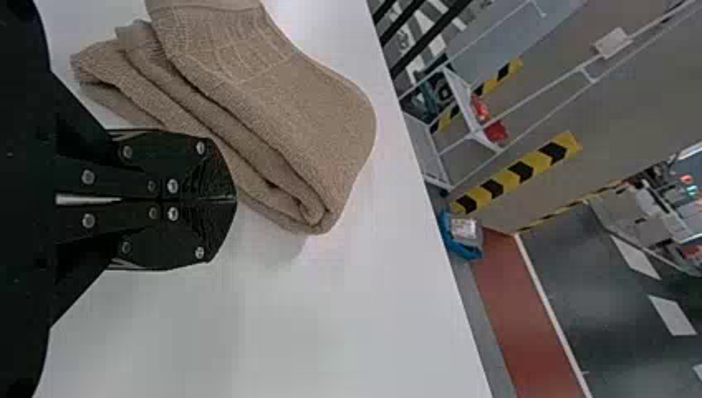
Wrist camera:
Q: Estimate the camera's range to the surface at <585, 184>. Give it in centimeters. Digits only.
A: 225.7
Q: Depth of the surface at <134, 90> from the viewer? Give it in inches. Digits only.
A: 10.5
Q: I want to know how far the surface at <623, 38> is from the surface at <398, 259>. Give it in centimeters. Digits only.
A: 207.1
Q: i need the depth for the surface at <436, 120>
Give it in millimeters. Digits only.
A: 2559
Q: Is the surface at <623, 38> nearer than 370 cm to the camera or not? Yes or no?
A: yes
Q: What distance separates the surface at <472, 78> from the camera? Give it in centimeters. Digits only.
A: 237.4
